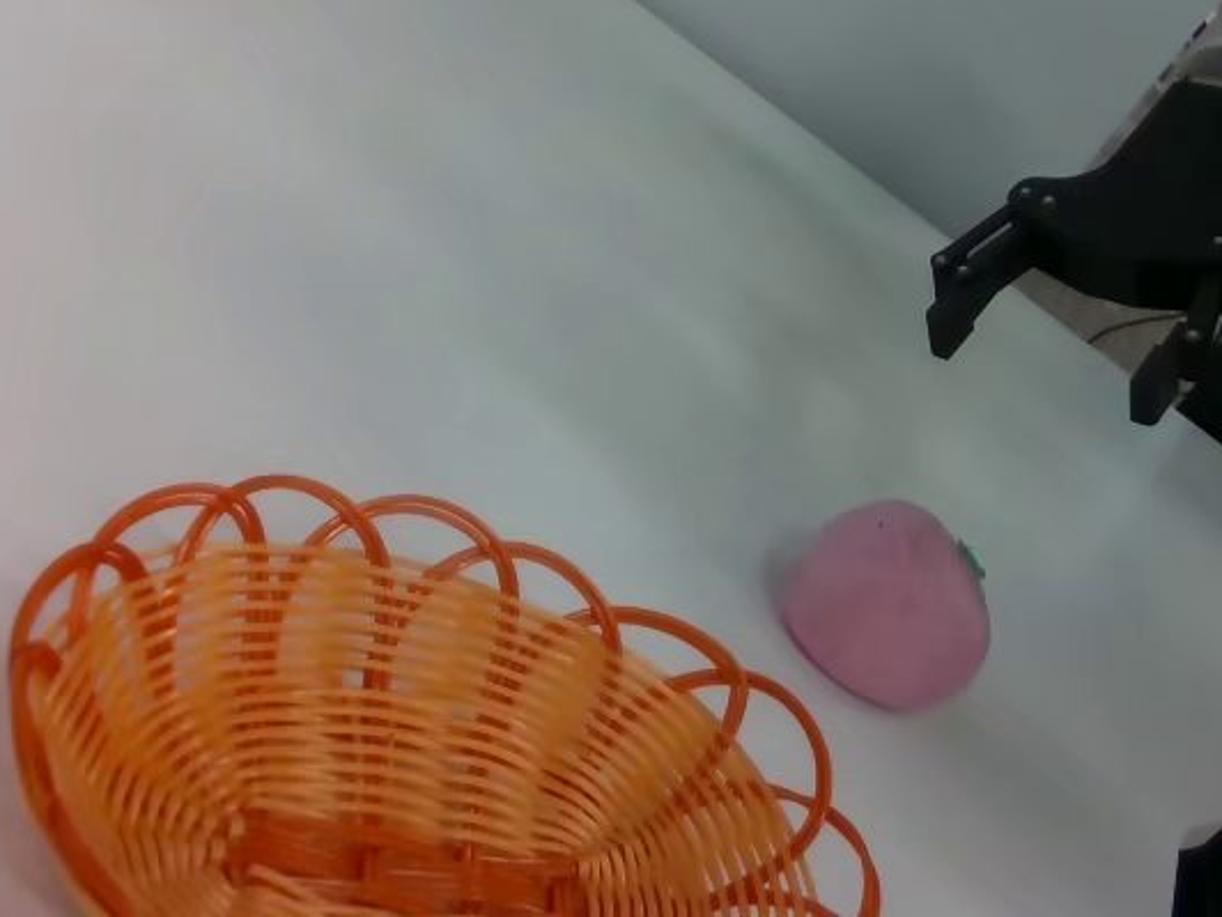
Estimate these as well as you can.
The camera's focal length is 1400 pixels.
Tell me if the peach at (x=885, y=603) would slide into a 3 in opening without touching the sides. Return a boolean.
True

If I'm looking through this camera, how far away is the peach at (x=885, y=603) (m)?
Maybe 0.400 m.

